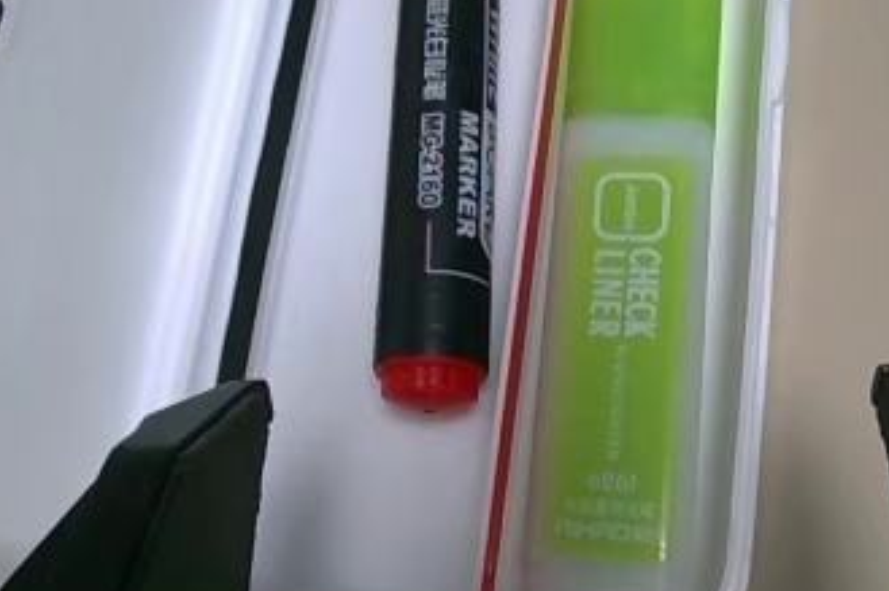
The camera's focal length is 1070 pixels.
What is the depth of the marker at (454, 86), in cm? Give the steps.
Physical span ≈ 1.7 cm
Endpoints: (396, 84), (496, 88)
Span in pixels = √((496 - 396)² + (88 - 84)²) = 100 px
Depth = focal length × physical span / span in pixels = 1070 × 1.7 / 100 = 18.2 cm
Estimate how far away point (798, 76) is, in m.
0.185
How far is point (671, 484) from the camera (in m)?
0.157
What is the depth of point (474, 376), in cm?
16.6
